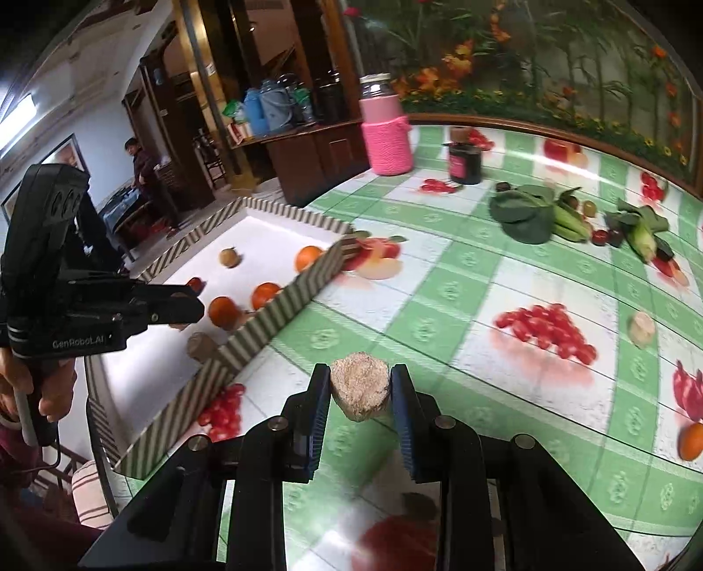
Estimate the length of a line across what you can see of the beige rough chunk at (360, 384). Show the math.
Actual size ≈ 3.1 cm
Endpoints: (359, 351), (362, 421)
Size in pixels = √((362 − 359)² + (421 − 351)²) = 70 px
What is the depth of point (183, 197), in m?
2.990
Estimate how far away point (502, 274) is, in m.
0.229
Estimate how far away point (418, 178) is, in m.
0.413
